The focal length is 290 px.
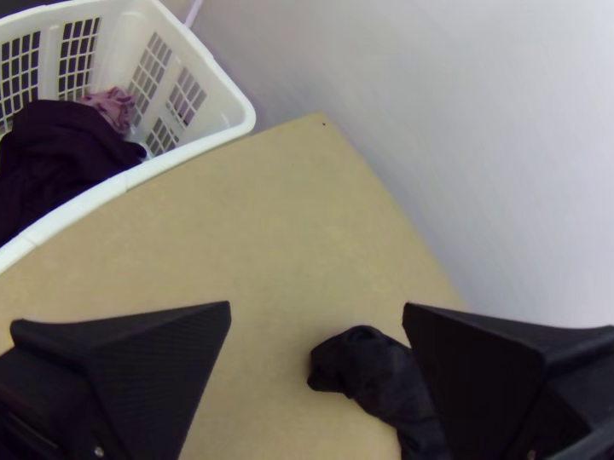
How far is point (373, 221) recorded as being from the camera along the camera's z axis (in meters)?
0.429

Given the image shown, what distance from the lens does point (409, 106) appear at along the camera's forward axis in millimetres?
458

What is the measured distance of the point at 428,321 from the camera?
0.086m

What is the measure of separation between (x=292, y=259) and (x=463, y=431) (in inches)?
10.24

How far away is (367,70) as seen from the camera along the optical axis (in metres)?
0.457

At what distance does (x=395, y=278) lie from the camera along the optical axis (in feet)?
1.319

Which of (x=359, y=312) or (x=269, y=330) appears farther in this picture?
(x=359, y=312)

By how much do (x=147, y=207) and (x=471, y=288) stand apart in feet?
2.037

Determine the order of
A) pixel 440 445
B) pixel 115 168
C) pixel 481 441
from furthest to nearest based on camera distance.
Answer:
pixel 115 168
pixel 440 445
pixel 481 441

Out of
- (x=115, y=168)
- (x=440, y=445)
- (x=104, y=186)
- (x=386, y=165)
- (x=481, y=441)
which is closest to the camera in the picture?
(x=481, y=441)

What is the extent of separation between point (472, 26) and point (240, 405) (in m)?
0.571

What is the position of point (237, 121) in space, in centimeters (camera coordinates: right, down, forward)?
(-9.8, -15.3, 38.6)

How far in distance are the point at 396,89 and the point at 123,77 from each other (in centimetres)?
53.2

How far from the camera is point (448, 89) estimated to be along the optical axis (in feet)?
1.324

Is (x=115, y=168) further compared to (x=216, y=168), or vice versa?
(x=115, y=168)

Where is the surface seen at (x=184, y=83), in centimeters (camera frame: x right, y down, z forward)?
(-20.4, -24.2, 41.4)

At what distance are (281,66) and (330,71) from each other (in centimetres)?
11.0

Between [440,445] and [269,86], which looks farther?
[269,86]

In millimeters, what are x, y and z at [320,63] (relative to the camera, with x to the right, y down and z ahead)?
(23, -315, 491)

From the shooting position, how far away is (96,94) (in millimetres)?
419

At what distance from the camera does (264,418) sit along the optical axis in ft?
0.706

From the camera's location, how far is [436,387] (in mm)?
76

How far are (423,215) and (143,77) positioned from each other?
61.4 centimetres
